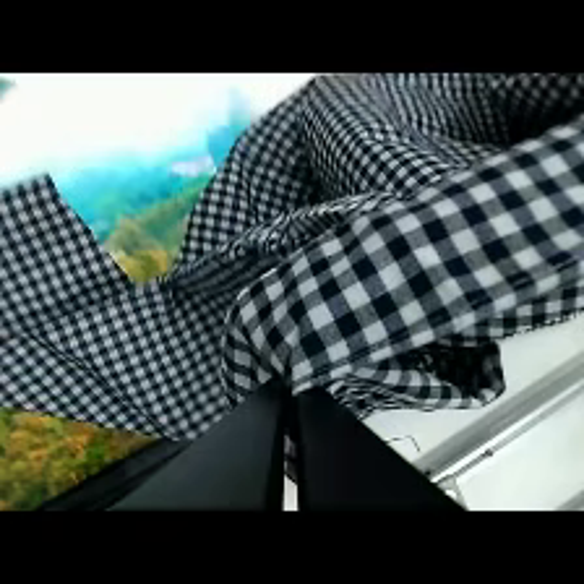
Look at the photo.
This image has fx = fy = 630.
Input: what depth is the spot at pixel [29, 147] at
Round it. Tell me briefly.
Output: 45 centimeters from the camera.
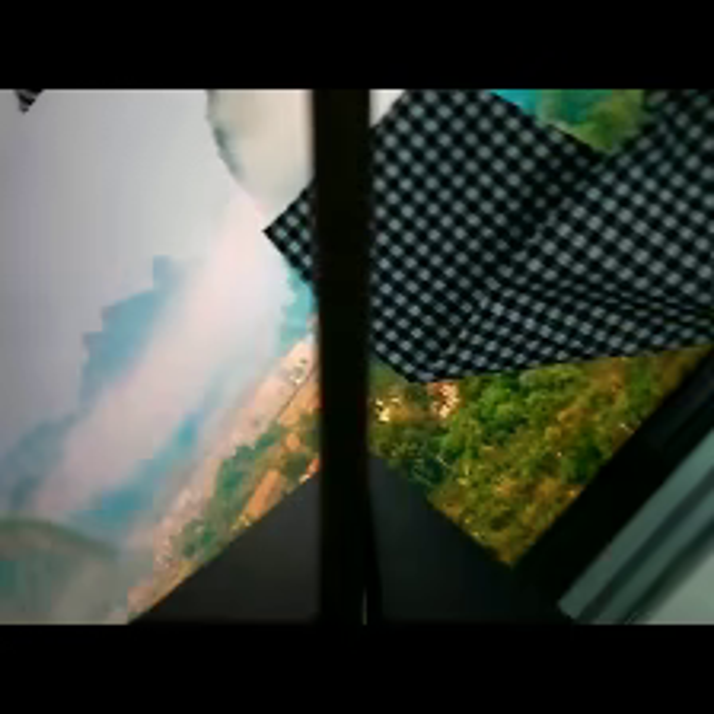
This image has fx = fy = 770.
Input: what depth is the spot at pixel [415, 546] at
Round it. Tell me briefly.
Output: 12 centimeters from the camera.
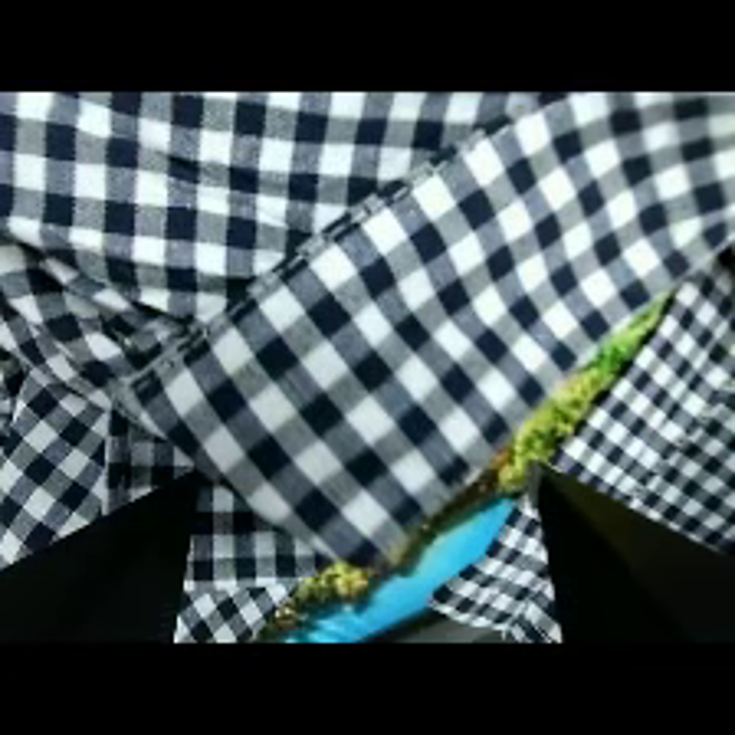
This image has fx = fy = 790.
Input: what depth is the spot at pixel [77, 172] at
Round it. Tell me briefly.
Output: 15 centimeters from the camera.
